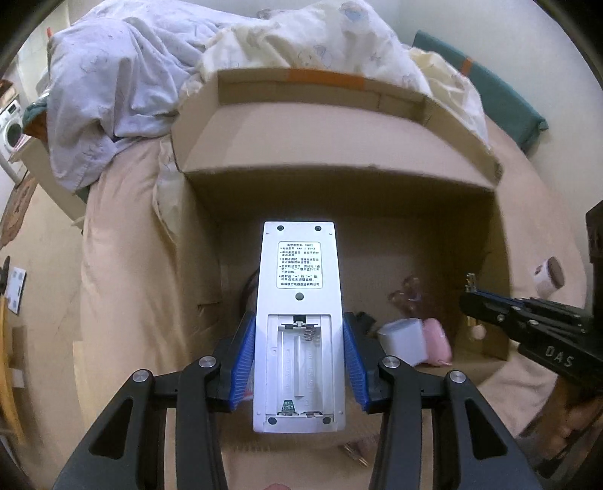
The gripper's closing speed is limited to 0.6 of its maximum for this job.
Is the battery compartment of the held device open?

Yes, it is open.

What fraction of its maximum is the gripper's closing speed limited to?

0.6 of its maximum

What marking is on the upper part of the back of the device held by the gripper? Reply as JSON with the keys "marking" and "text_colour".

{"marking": "a label with lines of printed text", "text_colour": "dark"}

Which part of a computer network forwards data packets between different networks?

A router

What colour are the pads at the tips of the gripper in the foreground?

The pads at the gripper's tips are blue.

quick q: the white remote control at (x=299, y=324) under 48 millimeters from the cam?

No

